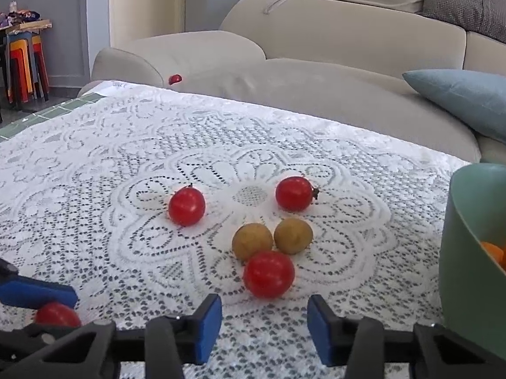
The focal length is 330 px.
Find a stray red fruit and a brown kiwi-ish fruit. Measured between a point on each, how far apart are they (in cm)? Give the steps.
Stray red fruit: pixel (269, 273), depth ≈ 19.7 cm
Brown kiwi-ish fruit: pixel (293, 234), depth ≈ 23.2 cm
Gap in the image plane ≈ 2.8 cm
Depth gap = 23.2 − 19.7 = 3.5 cm
Distance = √(gap in the image plane² + depth gap²) = √(2.8² + 3.5²) = 4.5 cm
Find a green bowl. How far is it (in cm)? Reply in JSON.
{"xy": [493, 200], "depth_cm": 22.2}
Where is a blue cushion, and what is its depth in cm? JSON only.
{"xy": [503, 109], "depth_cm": 51.4}
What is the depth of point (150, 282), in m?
0.21
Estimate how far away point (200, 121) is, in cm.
46.9
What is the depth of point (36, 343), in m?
0.11
